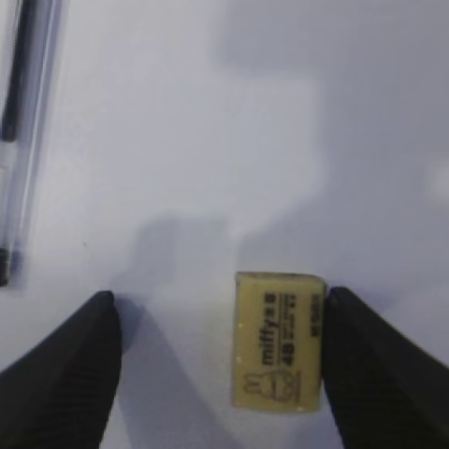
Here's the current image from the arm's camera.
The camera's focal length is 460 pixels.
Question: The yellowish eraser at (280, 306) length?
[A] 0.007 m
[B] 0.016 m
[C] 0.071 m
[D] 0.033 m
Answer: [D]

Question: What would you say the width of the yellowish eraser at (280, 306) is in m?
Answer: 0.021 m

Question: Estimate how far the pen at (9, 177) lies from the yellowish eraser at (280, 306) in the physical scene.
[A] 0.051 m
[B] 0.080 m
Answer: [B]

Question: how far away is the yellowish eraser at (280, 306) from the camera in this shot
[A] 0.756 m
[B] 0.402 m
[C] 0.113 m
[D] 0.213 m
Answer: [C]

